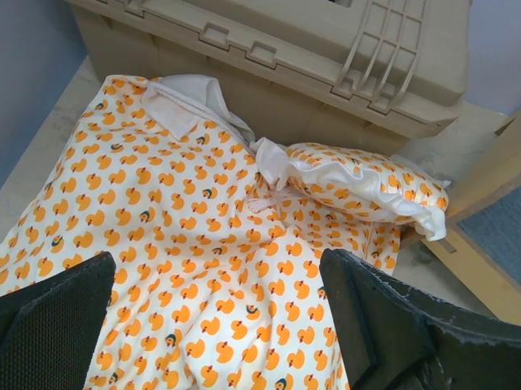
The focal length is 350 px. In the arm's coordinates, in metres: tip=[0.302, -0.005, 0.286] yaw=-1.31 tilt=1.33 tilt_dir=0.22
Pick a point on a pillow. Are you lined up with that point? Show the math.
Pillow: at (356, 180)
Going straight down, the gripper lands at: (201, 319)
Gap right in the image: about 0.124 m
Gap up in the image: about 0.108 m
Image right, in the arm's axes = (cos(yaw), sin(yaw)) = (cos(-1.31), sin(-1.31)) = (0.258, -0.966)
Image up, in the arm's axes = (-sin(yaw), cos(yaw)) = (0.966, 0.258)
Move = gap right * image right + gap up * image up = 0.124 * (0.258, -0.966) + 0.108 * (0.966, 0.258) = (0.136, -0.092) m
Target = tip + move = (0.302, -0.005) + (0.136, -0.092) = (0.438, -0.097) m
Length of the move = sqrt(0.136^2 + (-0.092)^2) = 0.164 m
Lined up (within 0.02 m)? 0.164 >= 0.02, so no
